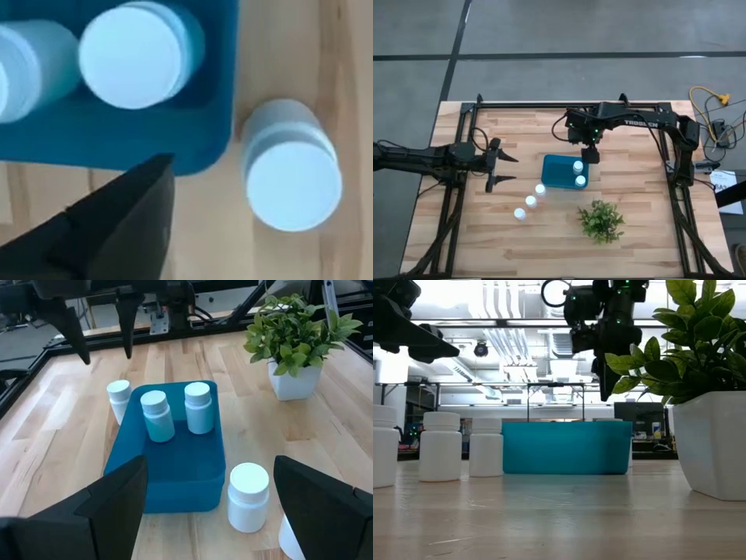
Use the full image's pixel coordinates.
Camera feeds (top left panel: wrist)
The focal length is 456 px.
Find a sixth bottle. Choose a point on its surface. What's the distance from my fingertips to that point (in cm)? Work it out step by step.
Where the fingertips would meet: at (294, 176), depth ~ 10.9 cm
Sixth bottle: at (292, 168), depth ~ 16.9 cm
Ahead = object depth - fingertip depth = 16.9 - 10.9 = 6.0 cm
Right of the fingertips ~ 0.5 cm
Down from the fingertips ~ 0.7 cm
Straight-line distance = sqrt(ahead**2 + right**2 + down**2) = sqrt(6.0**2 + 0.5**2 + 0.7**2) = 6.1 cm
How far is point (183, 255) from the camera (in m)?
0.251
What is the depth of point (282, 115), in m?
0.204
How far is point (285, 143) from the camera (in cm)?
16.8
